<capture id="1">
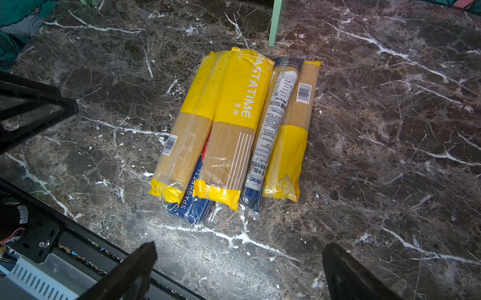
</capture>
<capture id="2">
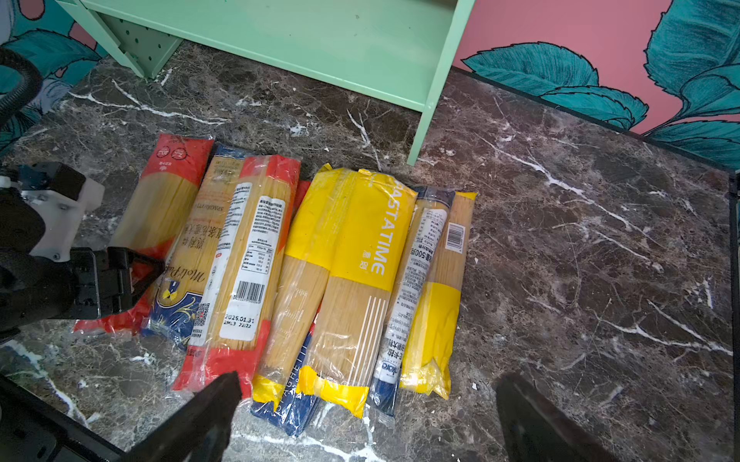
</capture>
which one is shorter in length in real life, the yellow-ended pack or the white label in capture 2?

the white label

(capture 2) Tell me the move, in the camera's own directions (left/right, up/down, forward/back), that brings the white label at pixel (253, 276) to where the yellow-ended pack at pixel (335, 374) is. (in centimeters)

right: 9.8 centimeters / down: 9.1 centimeters / back: 2.9 centimeters

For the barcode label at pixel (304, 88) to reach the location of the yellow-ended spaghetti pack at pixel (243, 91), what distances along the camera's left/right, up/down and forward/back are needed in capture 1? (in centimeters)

left: 11.7 centimeters / down: 1.4 centimeters / back: 2.3 centimeters

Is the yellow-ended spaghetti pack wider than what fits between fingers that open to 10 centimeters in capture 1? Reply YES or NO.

NO

